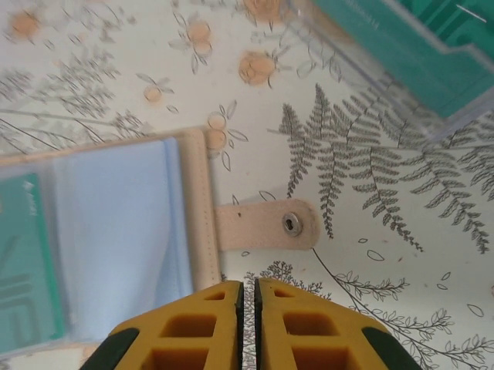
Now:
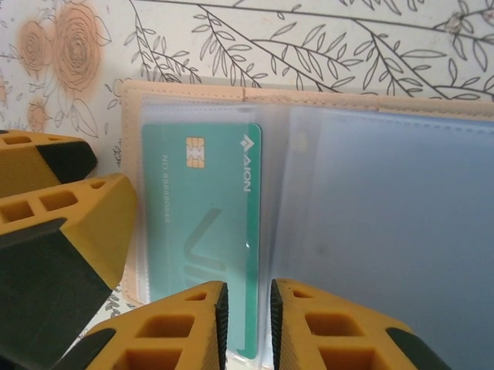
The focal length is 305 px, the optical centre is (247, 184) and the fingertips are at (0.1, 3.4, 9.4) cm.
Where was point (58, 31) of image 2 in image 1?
out of view
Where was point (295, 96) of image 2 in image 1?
[53, 154]
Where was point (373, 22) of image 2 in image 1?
[84, 121]
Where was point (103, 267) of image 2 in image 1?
out of view
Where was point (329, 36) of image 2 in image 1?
[64, 127]
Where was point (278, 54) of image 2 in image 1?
[38, 137]
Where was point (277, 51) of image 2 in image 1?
[37, 136]
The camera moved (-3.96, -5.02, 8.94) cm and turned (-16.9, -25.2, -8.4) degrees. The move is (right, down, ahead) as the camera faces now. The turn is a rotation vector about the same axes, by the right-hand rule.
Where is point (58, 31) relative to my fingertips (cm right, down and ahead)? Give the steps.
Match in image 1: out of view, so can't triangulate
Depth ≈ 15.7 cm
Right of the camera ≈ -9.9 cm
Down from the camera ≈ -8.0 cm
From the fingertips = (right, down, depth) - fingertips = (-9.9, -8.0, 15.7) - (0.1, 3.4, 9.4) = (-10.0, -11.4, 6.3) cm
Would closing now pinch that exact spot? no
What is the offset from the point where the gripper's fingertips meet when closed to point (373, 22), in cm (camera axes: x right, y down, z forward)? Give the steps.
Match in image 1: (84, 121)
Lens distortion: small
Without the rotation = (84, 121) rotated by (16.9, 25.2, 8.4) degrees = (240, 17)
Disparity in x = 240 - 373 = -133 px
Pixels from centre = 240 - 247 = -7 px
Depth = (focal length · move right - pixels from centre · move ahead) / disparity = (305 · (-3.96) - (-7) · 8.94) / (-133) = (-1207.8 - (-62.58)) / (-133) = -1145.22 / (-133) = 8.6 cm
Right of the camera = (x - centre x) · depth / focal length = (373 - 247) · 8.6 / 305 = 3.6 cm
Down from the camera = (y - centre y) · depth / focal length = (22 - 184) · 8.6 / 305 = -4.6 cm
From the fingertips = (right, down, depth) - fingertips = (3.6, -4.6, 8.6) - (0.1, 3.4, 9.4) = (3.5, -8.0, -0.8) cm
Would closing now pinch that exact spot? no
